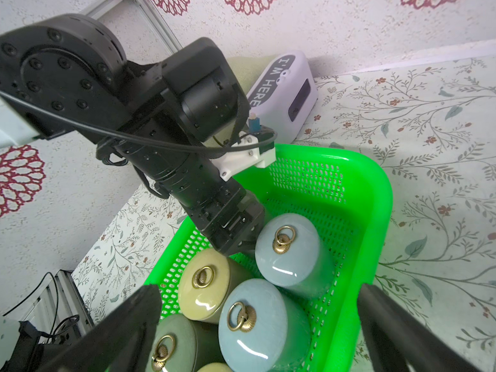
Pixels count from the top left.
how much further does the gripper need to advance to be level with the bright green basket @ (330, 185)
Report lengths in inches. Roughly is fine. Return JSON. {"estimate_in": 9}
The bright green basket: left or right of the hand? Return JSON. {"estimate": "right"}
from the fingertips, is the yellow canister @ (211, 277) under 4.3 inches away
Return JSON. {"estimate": false}
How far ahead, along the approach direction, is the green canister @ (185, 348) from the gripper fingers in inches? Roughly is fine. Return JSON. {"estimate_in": 3}
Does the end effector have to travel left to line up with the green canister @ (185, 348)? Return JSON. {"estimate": true}
